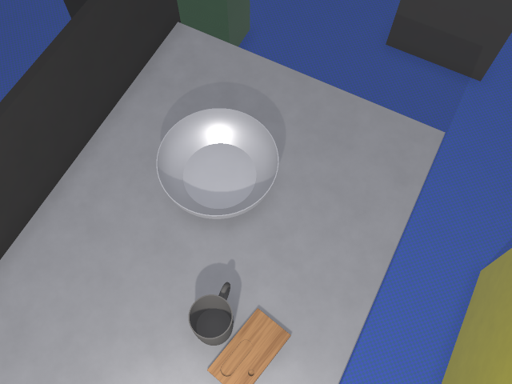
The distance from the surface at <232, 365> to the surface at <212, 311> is 11.0 centimeters.
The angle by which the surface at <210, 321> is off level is 0 degrees.
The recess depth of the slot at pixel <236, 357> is 0.5 centimeters.
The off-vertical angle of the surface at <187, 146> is 47 degrees.
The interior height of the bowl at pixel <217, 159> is 7.3 centimeters.
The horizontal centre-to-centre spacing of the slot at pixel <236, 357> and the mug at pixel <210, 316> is 7.6 centimeters.
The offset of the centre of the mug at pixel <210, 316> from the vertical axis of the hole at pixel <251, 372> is 11.4 centimeters.
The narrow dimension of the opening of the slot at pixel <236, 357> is 2.5 centimeters.
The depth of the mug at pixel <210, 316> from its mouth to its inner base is 9.3 centimeters.
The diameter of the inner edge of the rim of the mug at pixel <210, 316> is 7.6 centimeters.
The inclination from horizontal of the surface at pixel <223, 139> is 37 degrees.
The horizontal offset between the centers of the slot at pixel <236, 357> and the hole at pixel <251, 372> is 3.9 centimeters.
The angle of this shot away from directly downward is 25 degrees.
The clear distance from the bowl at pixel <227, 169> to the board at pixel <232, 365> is 18.7 centimeters.
